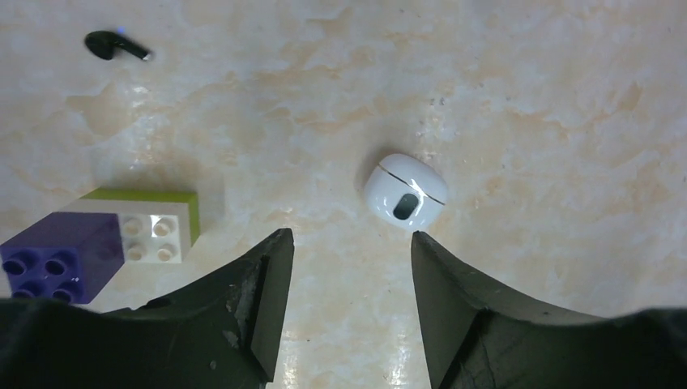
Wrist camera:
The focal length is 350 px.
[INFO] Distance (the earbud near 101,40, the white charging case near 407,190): 19.5 cm.
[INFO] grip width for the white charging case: 5.1 cm.
